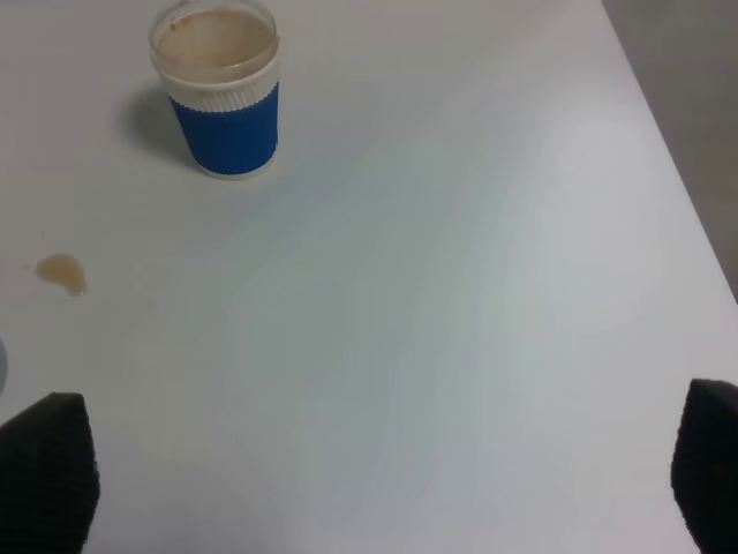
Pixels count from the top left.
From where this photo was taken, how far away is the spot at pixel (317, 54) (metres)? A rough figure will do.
I'd estimate 0.55 metres.
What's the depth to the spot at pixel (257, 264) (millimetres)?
The camera is 418 millimetres from the spot at pixel (257, 264).
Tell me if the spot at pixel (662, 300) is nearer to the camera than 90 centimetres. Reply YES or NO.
YES.
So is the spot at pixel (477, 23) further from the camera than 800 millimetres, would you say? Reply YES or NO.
NO.
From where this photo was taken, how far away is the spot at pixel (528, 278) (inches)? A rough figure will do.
That's 16 inches.
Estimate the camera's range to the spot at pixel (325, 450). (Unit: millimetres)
The depth is 347 millimetres.
